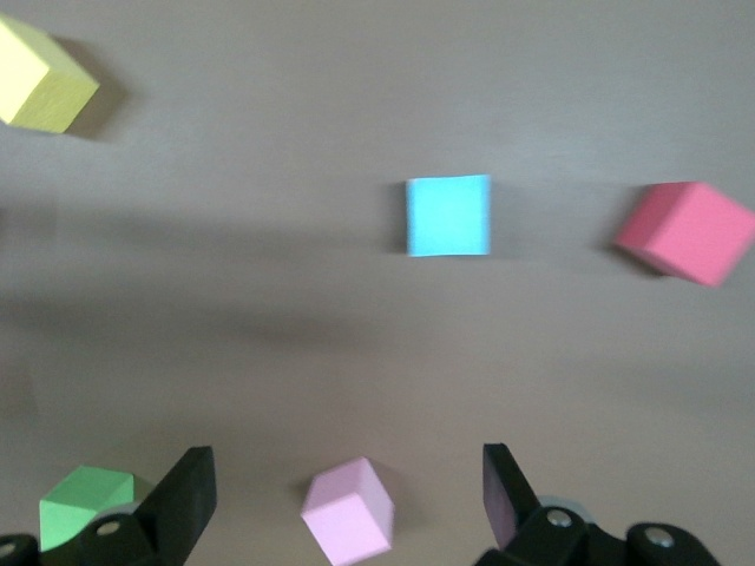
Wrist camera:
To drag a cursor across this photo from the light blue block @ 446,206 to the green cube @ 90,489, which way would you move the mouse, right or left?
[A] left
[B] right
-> A
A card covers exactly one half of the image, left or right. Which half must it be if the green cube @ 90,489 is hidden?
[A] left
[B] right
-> A
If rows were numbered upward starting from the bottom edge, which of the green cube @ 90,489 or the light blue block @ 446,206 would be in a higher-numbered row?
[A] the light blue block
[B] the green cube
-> A
